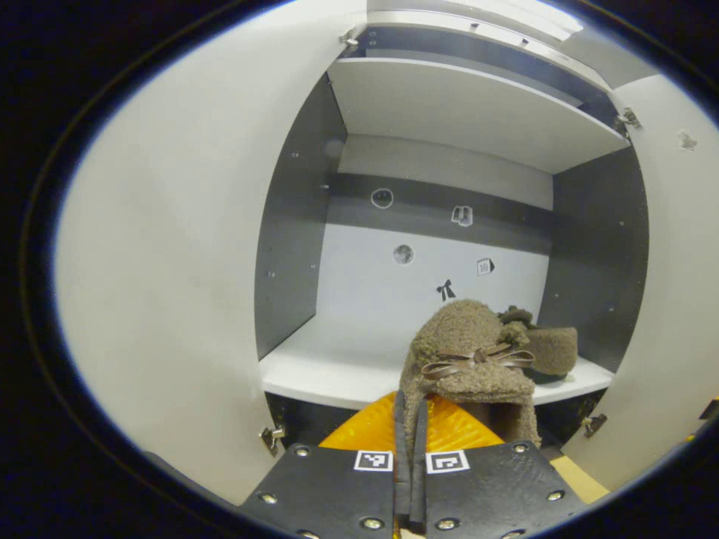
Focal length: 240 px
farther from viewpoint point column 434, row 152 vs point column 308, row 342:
point column 434, row 152
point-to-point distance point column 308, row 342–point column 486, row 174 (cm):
52.0
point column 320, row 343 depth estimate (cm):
35.5
